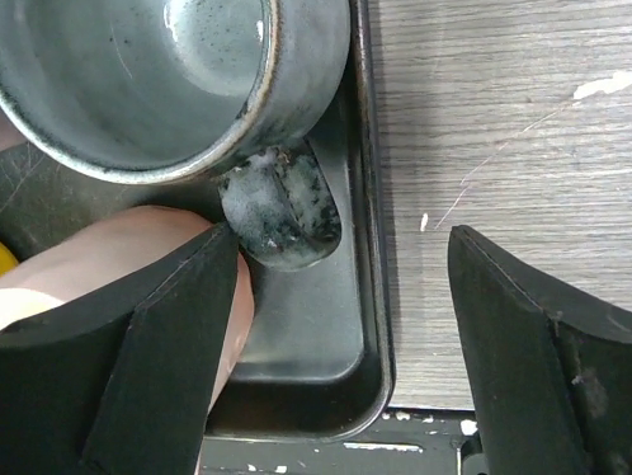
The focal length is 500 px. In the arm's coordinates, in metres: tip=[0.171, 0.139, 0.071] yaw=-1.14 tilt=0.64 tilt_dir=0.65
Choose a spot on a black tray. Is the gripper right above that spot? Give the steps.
Black tray: pixel (314, 376)
Where the gripper would land: (341, 235)
Offset right in the picture ≈ -0.026 m
Offset up in the picture ≈ -0.099 m
Picture right, in the arm's axes = (cos(yaw), sin(yaw)) = (cos(-1.14), sin(-1.14)) = (0.418, -0.909)
Picture up, in the arm's axes = (-sin(yaw), cos(yaw)) = (0.909, 0.418)
Move = offset right × picture right + offset up × picture up = -0.026 × (0.418, -0.909) + (-0.099) × (0.909, 0.418) = (-0.101, -0.018) m
New position = tip + move = (0.171, 0.139) + (-0.101, -0.018) = (0.070, 0.121) m
Length of the move = √((-0.101)² + (-0.018)²) = 0.103 m
Lined up (within 0.02 m)? 0.103 ≥ 0.02, so no
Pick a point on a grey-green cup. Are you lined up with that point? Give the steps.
Grey-green cup: pixel (156, 10)
Where the gripper would land: (341, 235)
Offset right in the picture ≈ -0.082 m
Offset up in the picture ≈ 0.068 m
Picture right, in the arm's axes = (cos(yaw), sin(yaw)) = (cos(-1.14), sin(-1.14)) = (0.418, -0.909)
Picture up, in the arm's axes = (-sin(yaw), cos(yaw)) = (0.909, 0.418)
Move = offset right × picture right + offset up × picture up = -0.082 × (0.418, -0.909) + 0.068 × (0.909, 0.418) = (0.028, 0.103) m
New position = tip + move = (0.171, 0.139) + (0.028, 0.103) = (0.199, 0.242) m
Length of the move = √(0.028² + 0.103²) = 0.107 m
Lined up (within 0.02 m)? 0.107 ≥ 0.02, so no
